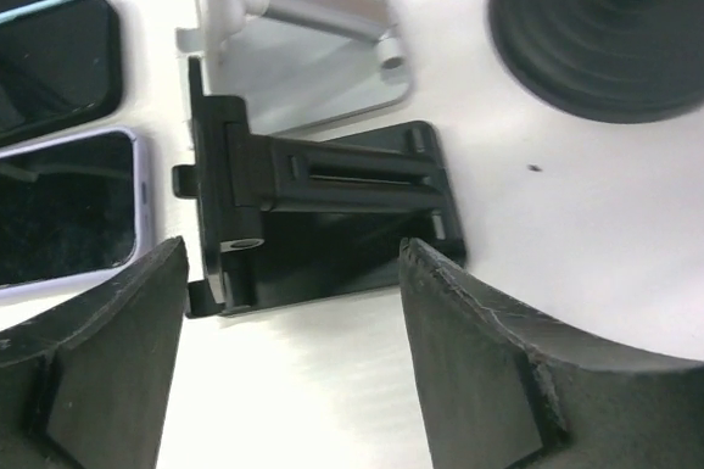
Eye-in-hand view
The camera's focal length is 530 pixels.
1. What is the depth value of the lavender-edged phone @ [18, 224], in cm?
roughly 26.1 centimeters
2. Tell me which way, left or right, the TCP should go for the lavender-edged phone @ [18, 224].
left
3. How far from the tips of my gripper is the black phone stand @ [309, 206], in cm?
roughly 2.4 centimeters
